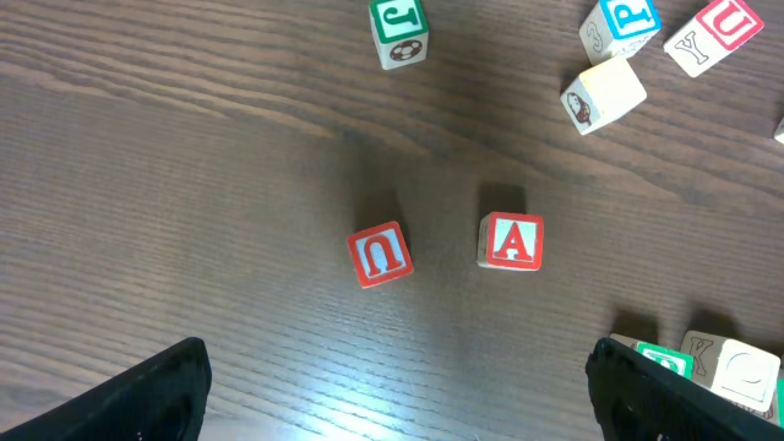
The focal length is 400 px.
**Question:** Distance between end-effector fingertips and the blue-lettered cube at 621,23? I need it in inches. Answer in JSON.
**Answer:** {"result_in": 9.6}

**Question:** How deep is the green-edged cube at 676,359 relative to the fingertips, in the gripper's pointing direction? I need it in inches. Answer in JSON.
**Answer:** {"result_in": 3.3}

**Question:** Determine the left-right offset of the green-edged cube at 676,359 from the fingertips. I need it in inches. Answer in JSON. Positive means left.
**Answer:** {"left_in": -5.9}

